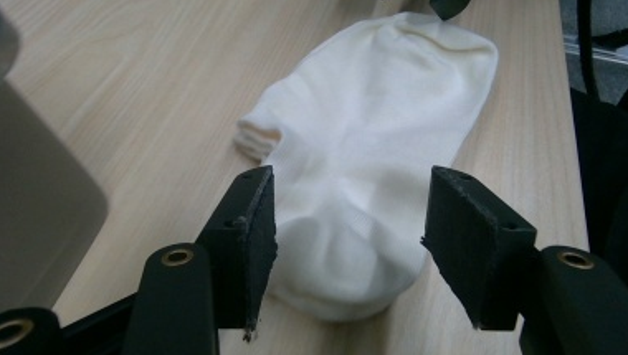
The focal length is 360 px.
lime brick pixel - not visible
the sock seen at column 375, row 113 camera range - 154 millimetres
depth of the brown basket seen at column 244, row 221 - no brown basket in view
